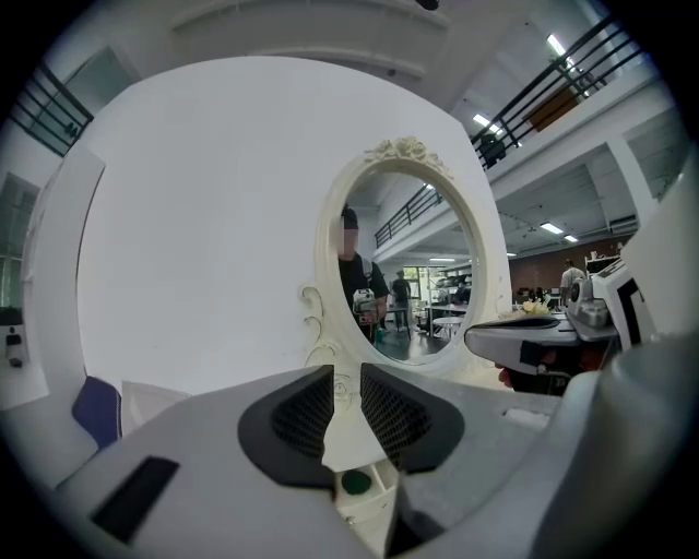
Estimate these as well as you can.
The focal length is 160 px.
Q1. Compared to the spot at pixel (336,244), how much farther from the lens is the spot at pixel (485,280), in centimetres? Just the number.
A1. 7.7

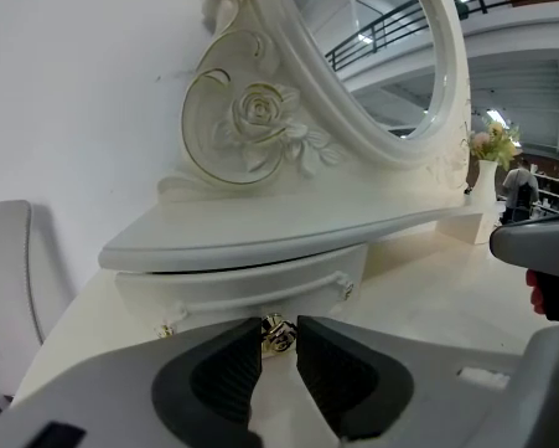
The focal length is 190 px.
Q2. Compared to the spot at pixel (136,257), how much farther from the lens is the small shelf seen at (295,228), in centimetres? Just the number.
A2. 3.5

